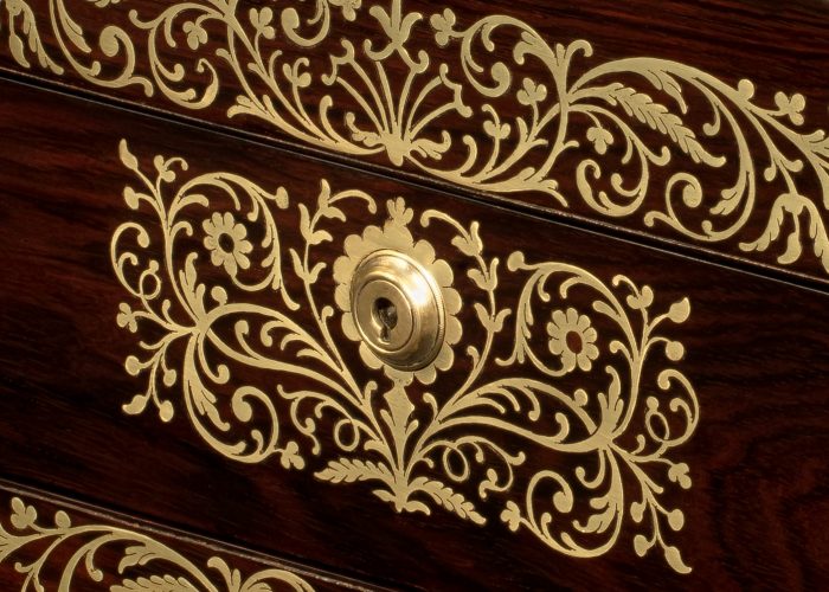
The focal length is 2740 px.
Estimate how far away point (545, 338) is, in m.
0.45
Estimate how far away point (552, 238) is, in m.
0.45
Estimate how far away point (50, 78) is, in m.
0.48
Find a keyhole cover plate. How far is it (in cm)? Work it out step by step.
Pixel: (398, 309)
Opposite edges: (374, 251), (421, 367)
Size in the image = √((421 - 374)² + (367 - 251)²) = 125 px
Physical size ≈ 2.1 cm
Distance = focal length · physical size / size in the image = 2740 · 2.1 / 125 = 46.0 cm
